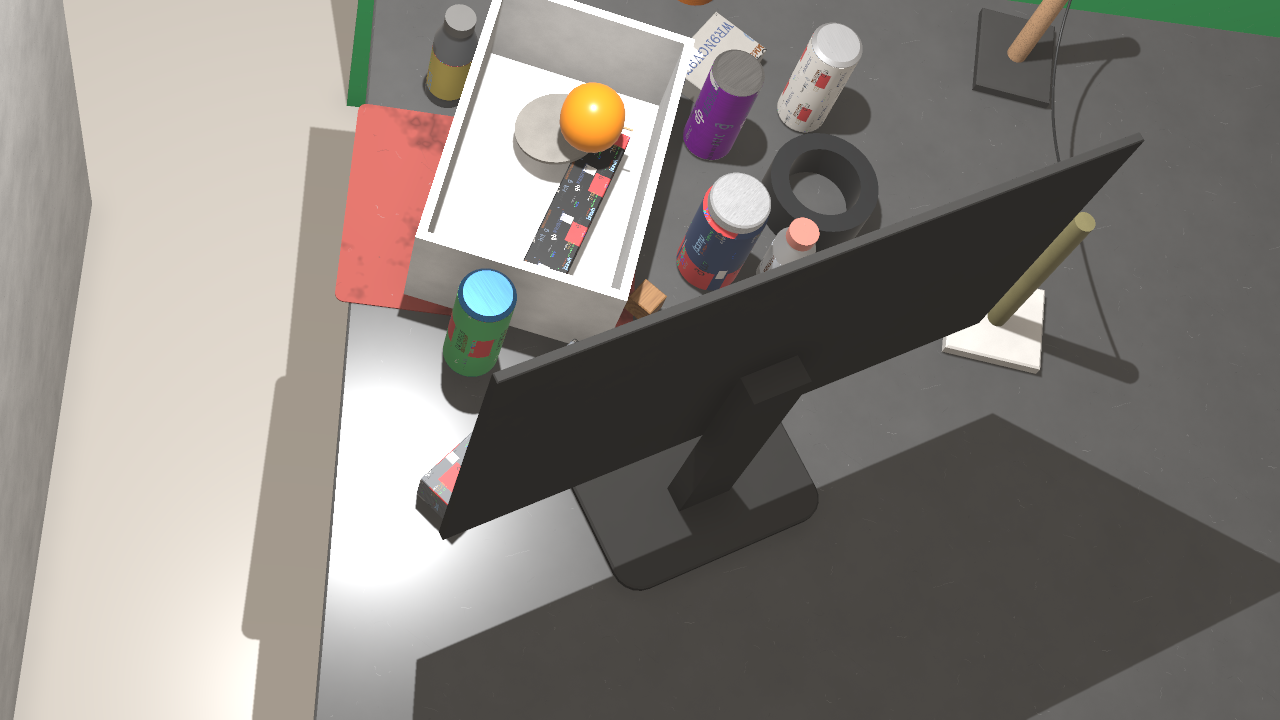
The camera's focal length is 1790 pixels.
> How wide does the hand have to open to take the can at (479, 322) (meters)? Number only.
0.05
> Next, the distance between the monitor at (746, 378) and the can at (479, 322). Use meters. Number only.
0.27
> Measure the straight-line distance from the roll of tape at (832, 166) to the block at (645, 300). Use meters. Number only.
0.27
